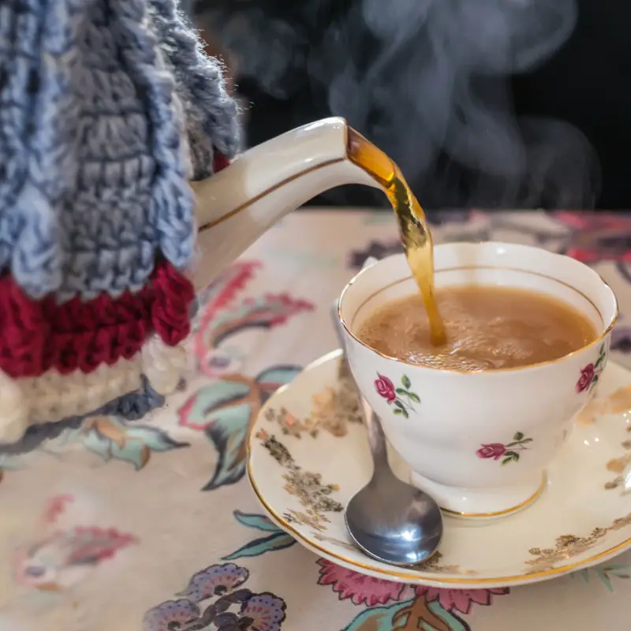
[INFO] the white teacup at pixel (488, 406) range from camera: 31.0 cm
[INFO] depth of the cup foot: 33.3 cm
[INFO] the spot at (293, 342) camera range: 43.8 cm
[INFO] the spot at (395, 526) observed depth: 32.0 cm
[INFO] the spot at (190, 69) observed depth: 28.6 cm
[INFO] distance camera to the spot at (129, 221): 26.8 cm
